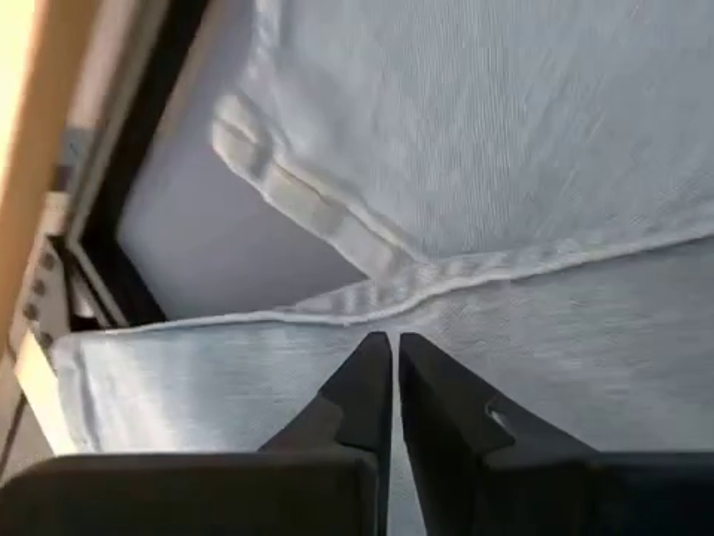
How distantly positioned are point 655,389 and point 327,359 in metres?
0.102

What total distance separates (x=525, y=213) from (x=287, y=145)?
0.094m

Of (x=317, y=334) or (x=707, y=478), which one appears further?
(x=317, y=334)

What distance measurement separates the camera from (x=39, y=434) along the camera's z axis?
0.354 meters

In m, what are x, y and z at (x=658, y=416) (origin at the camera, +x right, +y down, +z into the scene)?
(0.077, 0.038, 0.123)

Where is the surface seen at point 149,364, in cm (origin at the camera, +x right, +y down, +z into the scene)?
(-9.8, 4.5, 22.4)

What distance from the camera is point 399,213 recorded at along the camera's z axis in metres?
0.160

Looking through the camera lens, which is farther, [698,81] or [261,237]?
[261,237]

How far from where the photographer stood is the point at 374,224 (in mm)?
166

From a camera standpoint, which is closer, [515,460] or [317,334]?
[515,460]

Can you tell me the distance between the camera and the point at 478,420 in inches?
2.60

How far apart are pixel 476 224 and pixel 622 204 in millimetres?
39

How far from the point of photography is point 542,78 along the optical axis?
5.11 inches

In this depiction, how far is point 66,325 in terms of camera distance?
0.853ft

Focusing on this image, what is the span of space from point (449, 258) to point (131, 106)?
155mm

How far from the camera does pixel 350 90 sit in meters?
0.166

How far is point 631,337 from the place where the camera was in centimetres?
12.5

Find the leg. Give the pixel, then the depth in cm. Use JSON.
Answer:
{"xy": [380, 304], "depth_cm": 16.4}
